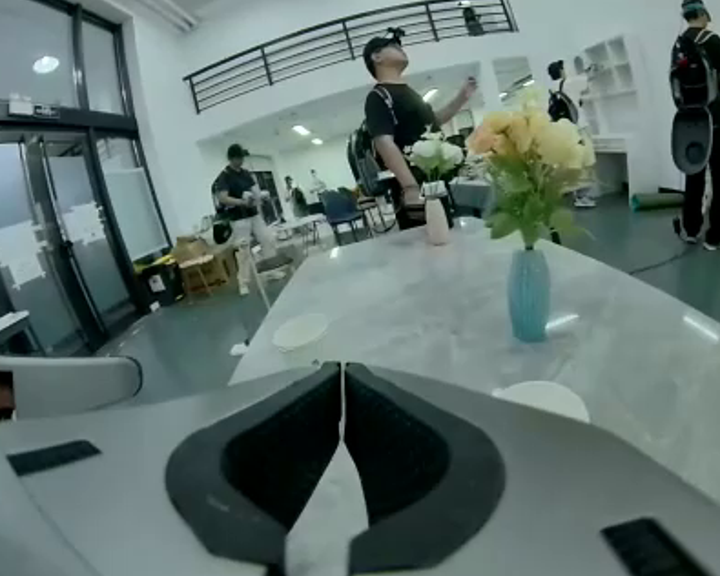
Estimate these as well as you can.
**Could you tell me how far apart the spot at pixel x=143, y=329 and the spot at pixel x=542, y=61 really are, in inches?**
Taking depth into account, the spot at pixel x=143, y=329 and the spot at pixel x=542, y=61 are 260.2in apart.

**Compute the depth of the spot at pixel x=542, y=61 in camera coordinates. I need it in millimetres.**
From where the picture was taken, the spot at pixel x=542, y=61 is about 2894mm away.

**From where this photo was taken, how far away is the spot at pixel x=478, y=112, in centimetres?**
The z-distance from the camera to the spot at pixel x=478, y=112 is 427.4cm.

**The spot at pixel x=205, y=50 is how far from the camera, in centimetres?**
The depth of the spot at pixel x=205, y=50 is 326.6cm.

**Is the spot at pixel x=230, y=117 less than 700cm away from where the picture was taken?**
Yes.

